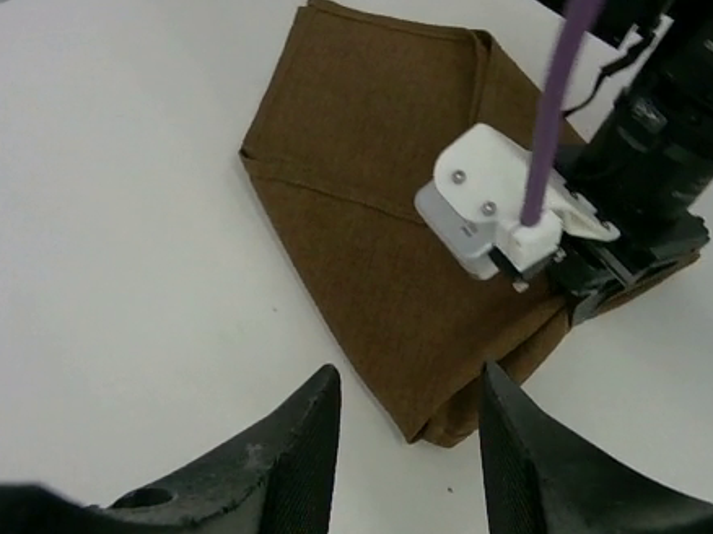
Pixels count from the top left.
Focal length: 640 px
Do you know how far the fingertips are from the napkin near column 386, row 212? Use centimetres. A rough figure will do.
My estimate: 29 cm.

